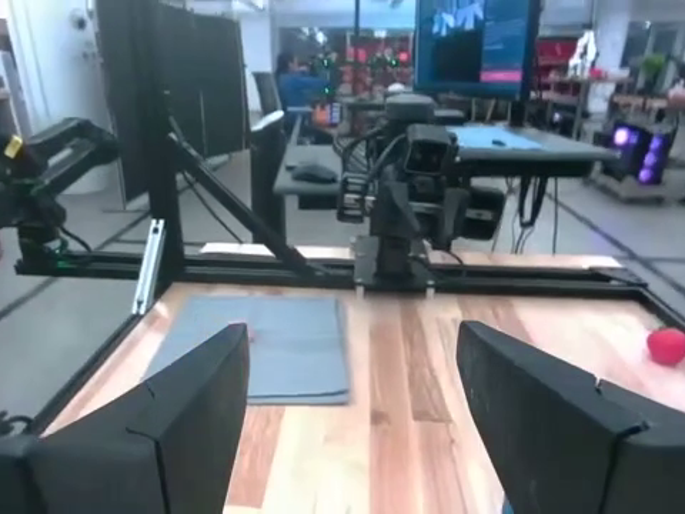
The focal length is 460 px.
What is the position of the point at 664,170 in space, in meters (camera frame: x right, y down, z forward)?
(2.746, -0.739, 4.133)

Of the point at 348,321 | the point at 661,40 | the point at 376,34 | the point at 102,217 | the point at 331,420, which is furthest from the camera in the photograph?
the point at 661,40

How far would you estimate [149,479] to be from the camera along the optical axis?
5.3cm

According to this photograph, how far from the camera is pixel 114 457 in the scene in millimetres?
45

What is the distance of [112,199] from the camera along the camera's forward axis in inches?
143.03

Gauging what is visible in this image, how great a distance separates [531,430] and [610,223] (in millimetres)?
4148

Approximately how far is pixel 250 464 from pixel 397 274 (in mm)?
401

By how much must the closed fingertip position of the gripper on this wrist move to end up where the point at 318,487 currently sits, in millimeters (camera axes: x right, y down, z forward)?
(-23, 178, 282)

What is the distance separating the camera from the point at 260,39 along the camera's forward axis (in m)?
4.242

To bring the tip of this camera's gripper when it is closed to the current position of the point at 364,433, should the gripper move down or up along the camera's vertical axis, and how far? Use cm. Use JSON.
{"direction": "down", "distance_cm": 15.3}

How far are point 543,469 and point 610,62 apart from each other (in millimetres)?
5679

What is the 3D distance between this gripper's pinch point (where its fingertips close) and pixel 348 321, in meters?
0.540

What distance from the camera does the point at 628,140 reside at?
419.6cm

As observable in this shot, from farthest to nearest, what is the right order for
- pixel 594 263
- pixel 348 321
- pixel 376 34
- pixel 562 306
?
pixel 376 34 > pixel 594 263 > pixel 562 306 > pixel 348 321

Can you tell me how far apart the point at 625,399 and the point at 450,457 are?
0.399 m

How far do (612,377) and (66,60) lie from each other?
409.1 centimetres

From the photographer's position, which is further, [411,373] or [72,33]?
[72,33]

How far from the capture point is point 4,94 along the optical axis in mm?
3226

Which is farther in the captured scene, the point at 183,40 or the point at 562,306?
the point at 183,40

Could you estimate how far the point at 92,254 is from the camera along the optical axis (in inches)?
30.88

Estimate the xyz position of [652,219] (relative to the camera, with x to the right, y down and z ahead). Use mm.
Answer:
(2452, -299, 3820)

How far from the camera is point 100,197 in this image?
12.021 ft

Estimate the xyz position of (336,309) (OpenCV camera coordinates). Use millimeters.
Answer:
(-11, 75, 669)

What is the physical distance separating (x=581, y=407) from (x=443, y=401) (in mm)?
458

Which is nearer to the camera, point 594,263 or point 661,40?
point 594,263

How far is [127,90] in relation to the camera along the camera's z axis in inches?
24.53

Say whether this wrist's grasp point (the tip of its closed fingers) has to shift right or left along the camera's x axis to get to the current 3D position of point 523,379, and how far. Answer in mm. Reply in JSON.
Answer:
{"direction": "right", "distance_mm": 28}
